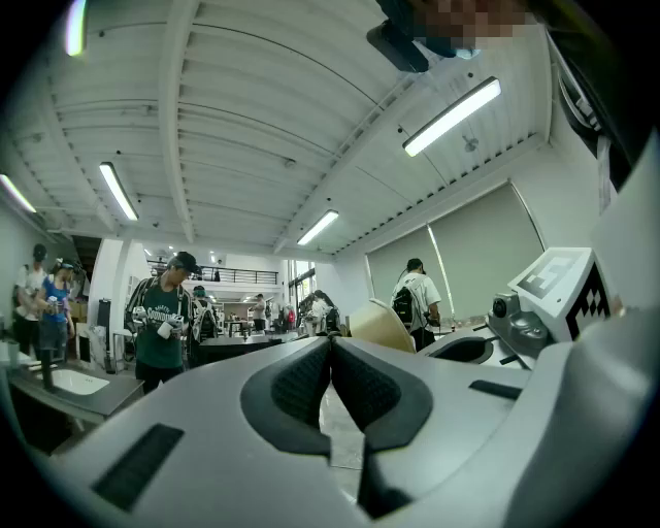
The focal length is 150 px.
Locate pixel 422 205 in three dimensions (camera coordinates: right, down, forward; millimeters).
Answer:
(2134, -1352, 3234)

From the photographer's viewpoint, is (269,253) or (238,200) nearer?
(238,200)

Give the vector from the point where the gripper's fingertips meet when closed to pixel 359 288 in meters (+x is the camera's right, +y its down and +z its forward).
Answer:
(0.873, 0.740, 4.703)

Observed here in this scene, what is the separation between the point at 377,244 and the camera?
14.135 feet

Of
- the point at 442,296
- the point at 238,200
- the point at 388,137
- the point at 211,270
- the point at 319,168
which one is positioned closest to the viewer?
the point at 388,137

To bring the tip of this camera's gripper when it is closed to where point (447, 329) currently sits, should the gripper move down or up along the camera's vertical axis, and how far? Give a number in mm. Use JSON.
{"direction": "down", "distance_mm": 1440}

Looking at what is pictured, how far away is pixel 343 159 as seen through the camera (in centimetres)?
197.8

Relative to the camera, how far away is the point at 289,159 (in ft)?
6.37

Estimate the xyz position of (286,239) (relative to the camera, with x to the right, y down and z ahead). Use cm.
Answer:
(-113.6, -58.8, 379.4)

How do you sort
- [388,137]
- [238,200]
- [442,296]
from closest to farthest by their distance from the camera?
[388,137]
[238,200]
[442,296]

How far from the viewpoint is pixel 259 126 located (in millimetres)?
1388

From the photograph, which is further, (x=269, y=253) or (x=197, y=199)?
(x=269, y=253)

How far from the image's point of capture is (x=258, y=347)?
0.78 meters

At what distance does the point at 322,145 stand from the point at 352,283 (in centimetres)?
401.5

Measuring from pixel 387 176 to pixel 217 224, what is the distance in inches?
145.43

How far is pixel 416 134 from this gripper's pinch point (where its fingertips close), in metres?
2.16

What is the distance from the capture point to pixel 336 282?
543.9 centimetres

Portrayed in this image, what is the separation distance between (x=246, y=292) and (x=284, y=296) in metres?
1.24

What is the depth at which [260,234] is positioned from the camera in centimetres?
378.7

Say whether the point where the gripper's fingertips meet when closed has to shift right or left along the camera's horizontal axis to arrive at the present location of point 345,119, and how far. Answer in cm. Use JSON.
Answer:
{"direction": "right", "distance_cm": 16.7}

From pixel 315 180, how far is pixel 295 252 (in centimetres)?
276.9

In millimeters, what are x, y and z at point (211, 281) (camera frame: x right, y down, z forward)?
(-3921, 589, 4362)

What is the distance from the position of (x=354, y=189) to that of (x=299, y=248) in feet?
8.95

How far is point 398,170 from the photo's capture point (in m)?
2.32

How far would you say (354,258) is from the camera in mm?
4995

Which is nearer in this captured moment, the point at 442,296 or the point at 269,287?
the point at 442,296

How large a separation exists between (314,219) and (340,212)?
0.63 meters
